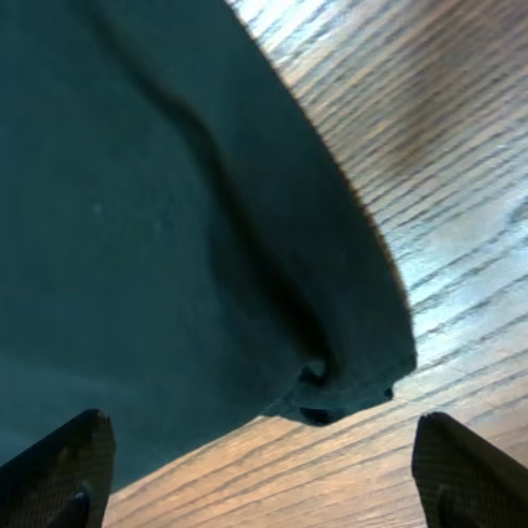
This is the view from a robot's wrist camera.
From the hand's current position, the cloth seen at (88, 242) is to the left.
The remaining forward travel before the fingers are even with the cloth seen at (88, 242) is 2.9 inches.
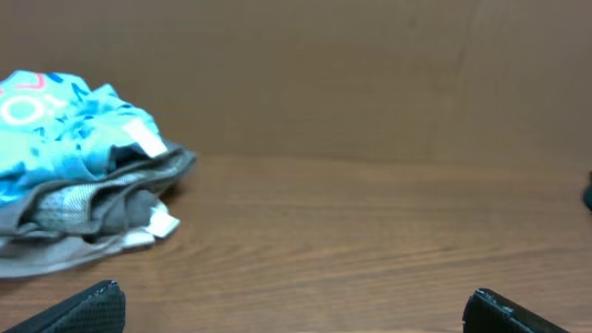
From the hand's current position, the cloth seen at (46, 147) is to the left.
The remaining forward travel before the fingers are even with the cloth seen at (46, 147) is 9.1 inches.
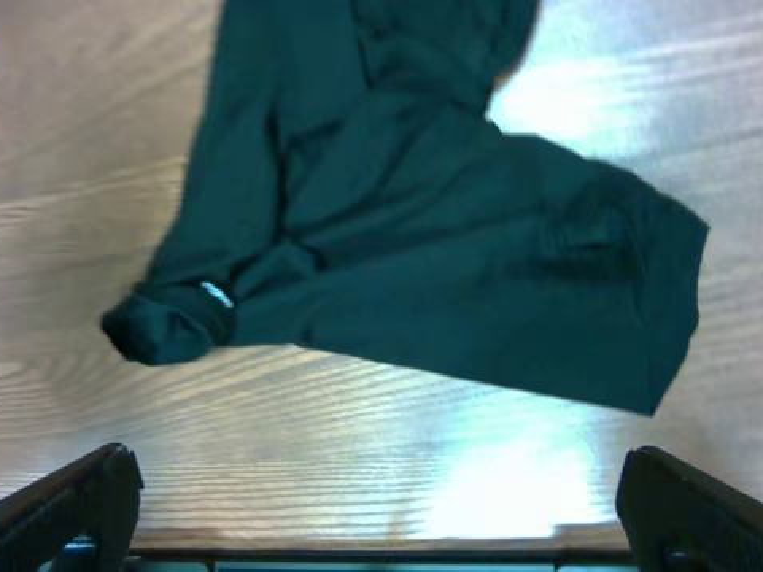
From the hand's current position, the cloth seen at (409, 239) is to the right.
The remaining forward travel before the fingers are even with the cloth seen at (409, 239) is 12.0 inches.
